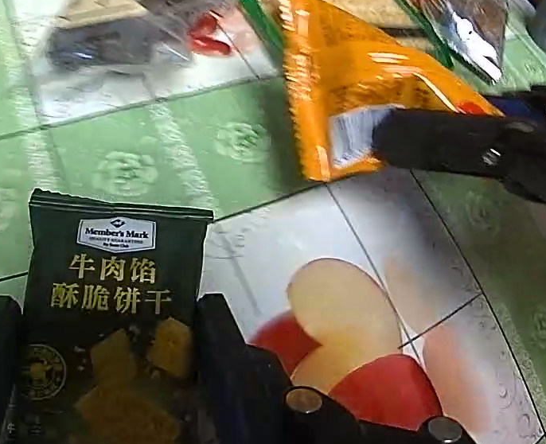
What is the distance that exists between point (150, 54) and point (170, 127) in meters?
0.030

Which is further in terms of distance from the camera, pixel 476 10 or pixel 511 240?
pixel 476 10

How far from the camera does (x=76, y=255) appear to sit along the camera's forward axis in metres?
0.120

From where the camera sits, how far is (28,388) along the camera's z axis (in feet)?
0.326

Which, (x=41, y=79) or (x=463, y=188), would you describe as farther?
(x=463, y=188)

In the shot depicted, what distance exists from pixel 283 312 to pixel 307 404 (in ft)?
0.252

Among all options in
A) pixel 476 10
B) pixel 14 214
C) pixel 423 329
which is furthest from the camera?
pixel 476 10

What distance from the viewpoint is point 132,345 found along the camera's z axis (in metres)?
0.112

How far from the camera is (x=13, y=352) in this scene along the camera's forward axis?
9.5cm

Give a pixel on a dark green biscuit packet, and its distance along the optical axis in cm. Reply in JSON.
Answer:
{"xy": [107, 368], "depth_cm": 10.8}

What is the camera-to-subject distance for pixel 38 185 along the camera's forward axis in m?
0.156

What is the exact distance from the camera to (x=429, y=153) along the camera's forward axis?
14.8 cm

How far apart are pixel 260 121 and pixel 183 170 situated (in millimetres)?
43

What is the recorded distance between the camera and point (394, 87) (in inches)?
6.54

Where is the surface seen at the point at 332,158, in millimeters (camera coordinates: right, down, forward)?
(21, -21, 167)

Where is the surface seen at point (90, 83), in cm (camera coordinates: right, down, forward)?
(-7.4, -5.8, 18.6)

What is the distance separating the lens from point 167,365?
112 millimetres
